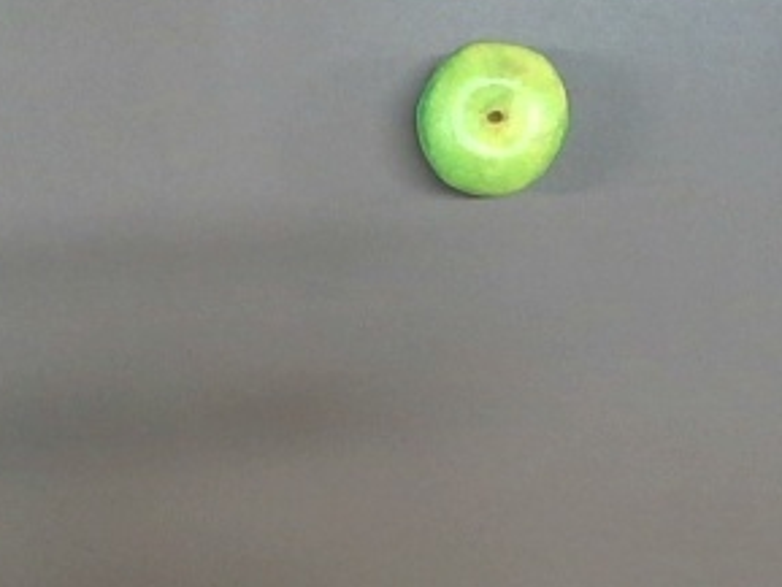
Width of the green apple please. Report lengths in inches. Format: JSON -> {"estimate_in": 3.0}
